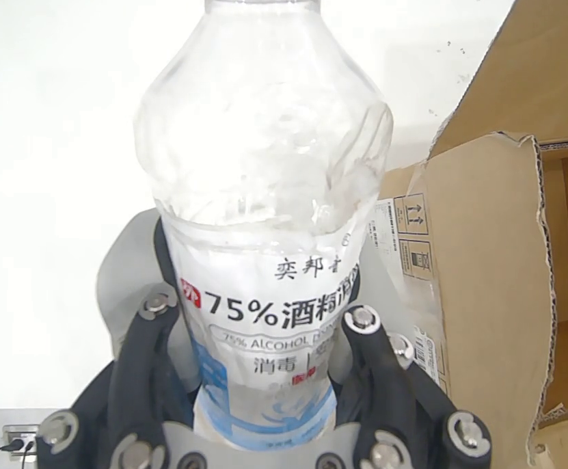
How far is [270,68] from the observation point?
66mm

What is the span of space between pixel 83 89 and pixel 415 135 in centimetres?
40.0

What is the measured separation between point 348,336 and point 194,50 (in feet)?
0.26

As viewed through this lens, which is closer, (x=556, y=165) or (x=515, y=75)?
(x=515, y=75)

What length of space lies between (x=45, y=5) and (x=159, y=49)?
140mm

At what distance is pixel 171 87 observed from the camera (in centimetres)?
7.2

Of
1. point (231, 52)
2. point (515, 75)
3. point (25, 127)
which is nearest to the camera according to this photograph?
point (231, 52)

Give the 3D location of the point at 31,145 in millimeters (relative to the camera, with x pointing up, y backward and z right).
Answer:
(101, -344, -286)

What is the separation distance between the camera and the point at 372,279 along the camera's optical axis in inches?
4.21

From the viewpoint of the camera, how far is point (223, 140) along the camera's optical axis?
67 millimetres

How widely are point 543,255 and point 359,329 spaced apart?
108 mm

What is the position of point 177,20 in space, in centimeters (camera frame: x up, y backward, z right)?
(24.8, -36.5, -12.3)

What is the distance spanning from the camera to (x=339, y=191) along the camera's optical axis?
7.4 centimetres

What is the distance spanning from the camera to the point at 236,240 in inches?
2.82

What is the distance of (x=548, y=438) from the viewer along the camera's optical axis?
0.27 meters

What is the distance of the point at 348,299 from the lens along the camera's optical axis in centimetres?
9.7

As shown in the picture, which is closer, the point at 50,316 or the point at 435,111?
the point at 50,316

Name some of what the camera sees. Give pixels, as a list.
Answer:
- clear bottle (262, 148)
